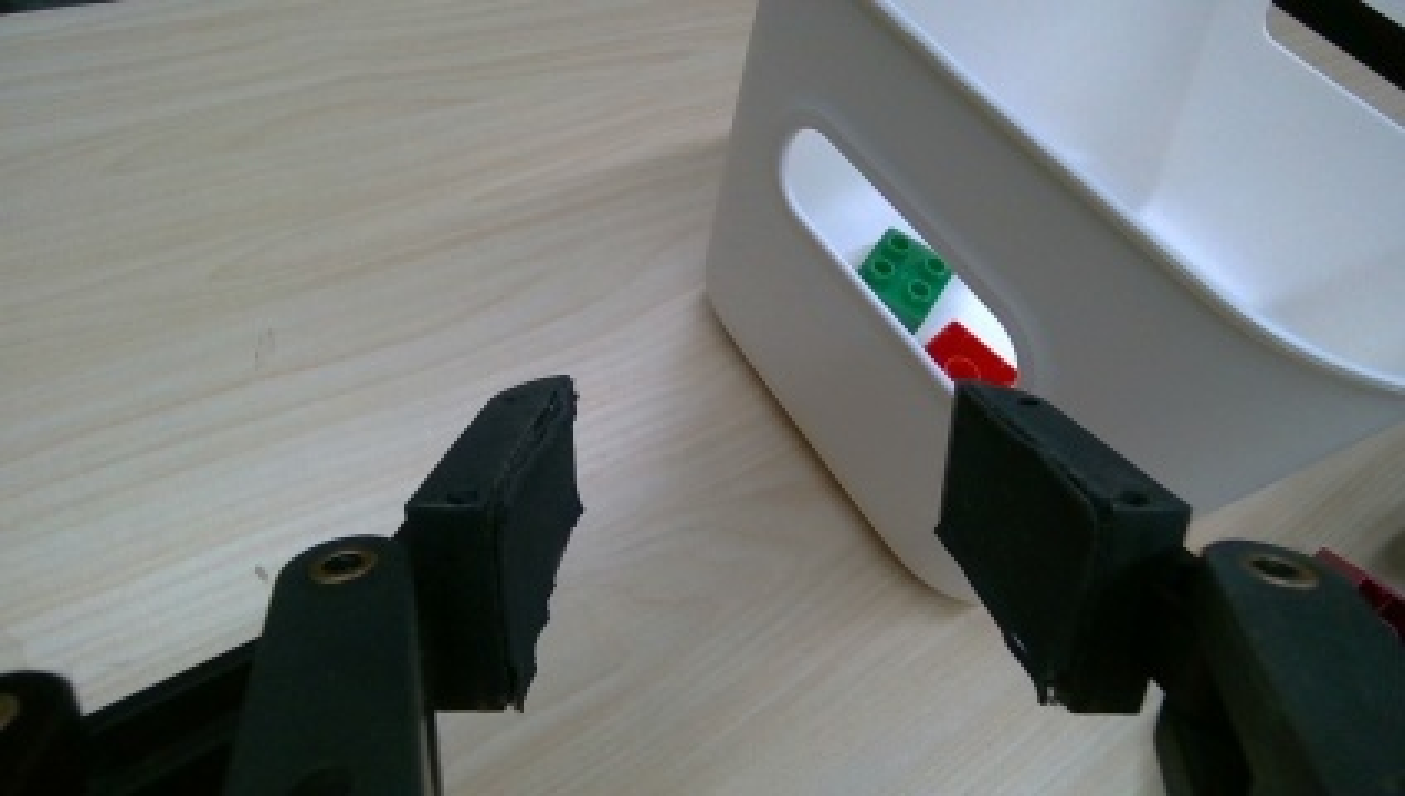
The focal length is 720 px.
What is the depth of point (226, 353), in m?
0.242
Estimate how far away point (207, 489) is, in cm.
21.7
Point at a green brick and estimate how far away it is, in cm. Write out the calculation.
Location: (906, 273)
Edge pixels: (874, 245), (933, 304)
Size in the image = sqrt((933 - 874)**2 + (304 - 245)**2) = 83 px
True size ~ 3.3 cm
Distance = focal length * true size / size in the image = 720 * 3.3 / 83 = 28.6 cm
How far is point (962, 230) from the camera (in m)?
0.150
